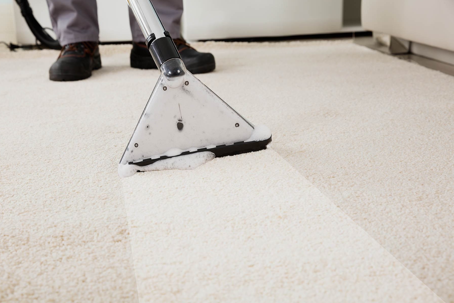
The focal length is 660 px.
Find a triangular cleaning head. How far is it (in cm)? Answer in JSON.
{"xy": [187, 126], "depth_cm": 130.9}
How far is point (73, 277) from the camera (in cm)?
108.8
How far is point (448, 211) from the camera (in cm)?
117.5
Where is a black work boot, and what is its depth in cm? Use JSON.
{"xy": [185, 53], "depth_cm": 212.0}
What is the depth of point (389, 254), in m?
1.103
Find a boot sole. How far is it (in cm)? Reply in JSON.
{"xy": [75, 75], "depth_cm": 204.8}
